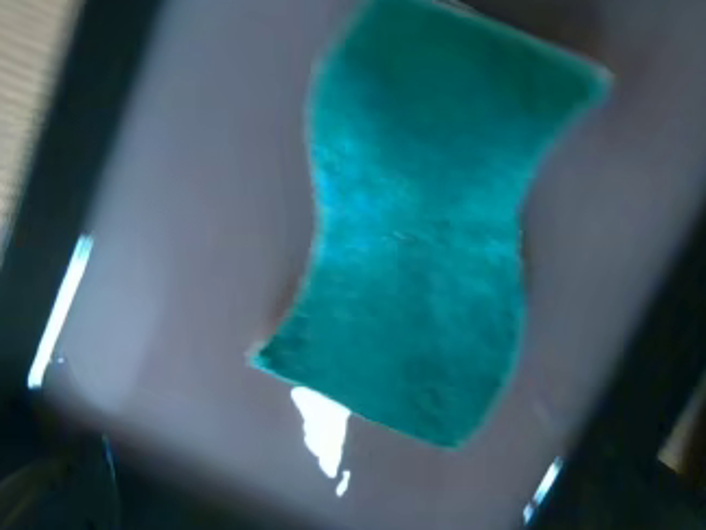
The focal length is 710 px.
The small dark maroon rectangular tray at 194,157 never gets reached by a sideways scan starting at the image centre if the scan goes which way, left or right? right
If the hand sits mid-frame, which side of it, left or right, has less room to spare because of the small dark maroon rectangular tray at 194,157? left
